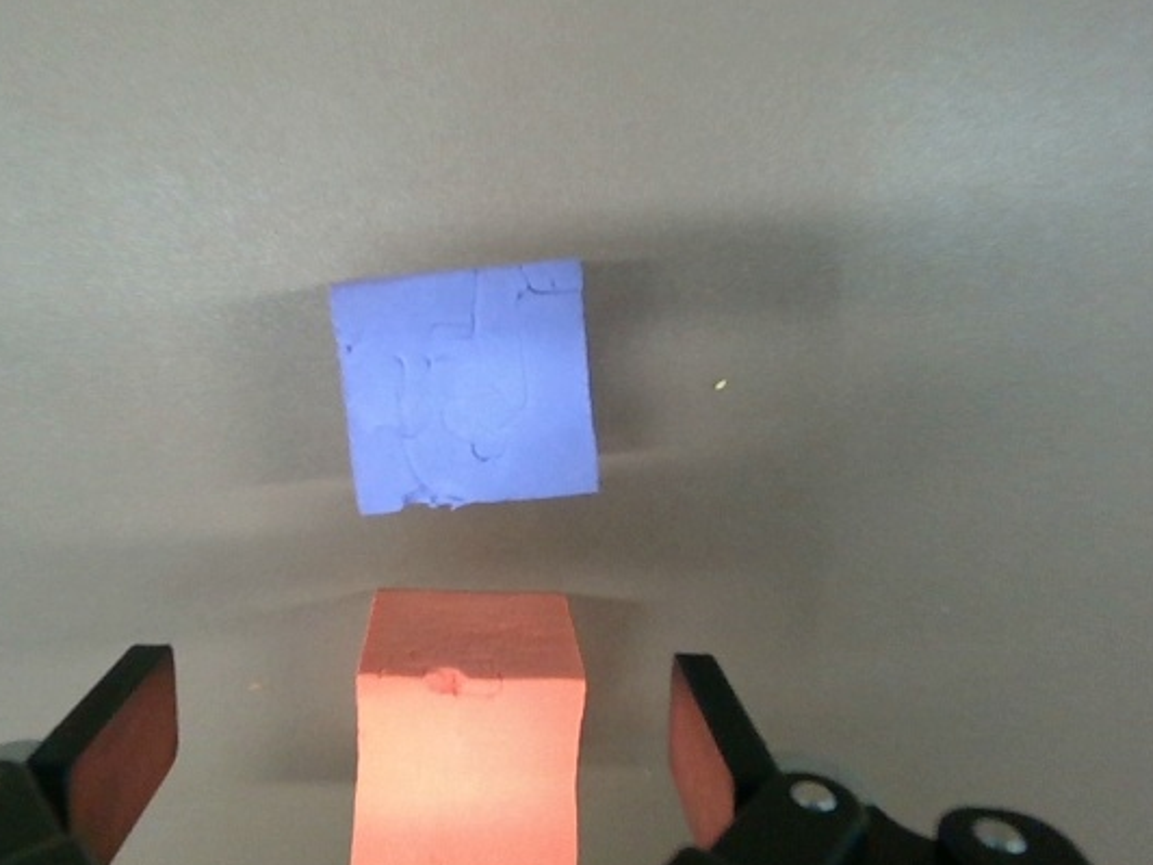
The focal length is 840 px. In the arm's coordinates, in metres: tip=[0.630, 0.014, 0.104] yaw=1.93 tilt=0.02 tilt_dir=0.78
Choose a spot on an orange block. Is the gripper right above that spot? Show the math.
Orange block: at (467, 731)
Spot straight below the gripper: (443, 536)
Gap right in the image ≈ 0.007 m
Gap up in the image ≈ -0.037 m
Image right, in the arm's axes = (cos(yaw), sin(yaw)) = (cos(1.93), sin(1.93)) = (-0.352, 0.936)
Image up, in the arm's axes = (-sin(yaw), cos(yaw)) = (-0.936, -0.352)
Move = gap right × image right + gap up × image up = 0.007 × (-0.352, 0.936) + (-0.037) × (-0.936, -0.352) = (0.032, 0.020) m
New position = tip + move = (0.630, 0.014) + (0.032, 0.020) = (0.662, 0.034) m
Distance to move = √(0.032² + 0.020²) = 0.038 m
Lined up (within 0.02 m)? 0.038 ≥ 0.02, so no
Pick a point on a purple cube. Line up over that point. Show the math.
Purple cube: at (464, 386)
Spot straight below the gripper: (443, 536)
Gap right in the image ≈ 0.009 m
Gap up in the image ≈ 0.056 m
Image right, in the arm's axes = (cos(yaw), sin(yaw)) = (cos(1.93), sin(1.93)) = (-0.352, 0.936)
Image up, in the arm's axes = (-sin(yaw), cos(yaw)) = (-0.936, -0.352)
Move = gap right × image right + gap up × image up = 0.009 × (-0.352, 0.936) + 0.056 × (-0.936, -0.352) = (-0.056, -0.011) m
New position = tip + move = (0.630, 0.014) + (-0.056, -0.011) = (0.574, 0.003) m
Distance to move = √((-0.056)² + (-0.011)²) = 0.057 m
Lined up already (within 0.02 m)? 0.057 ≥ 0.02, so no
